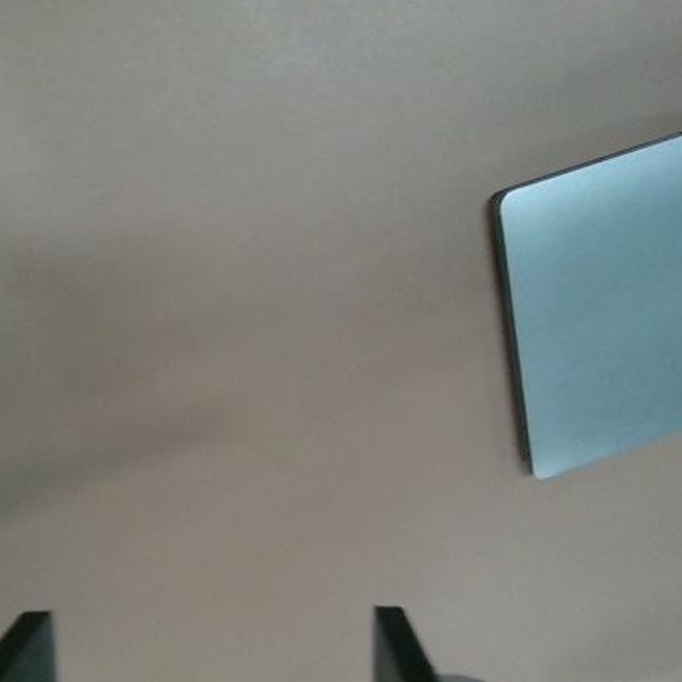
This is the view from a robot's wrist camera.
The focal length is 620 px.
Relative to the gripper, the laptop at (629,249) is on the right.
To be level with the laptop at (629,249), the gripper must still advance 0.251 meters.
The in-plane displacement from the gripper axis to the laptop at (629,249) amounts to 0.254 meters to the right and 0.134 meters up.
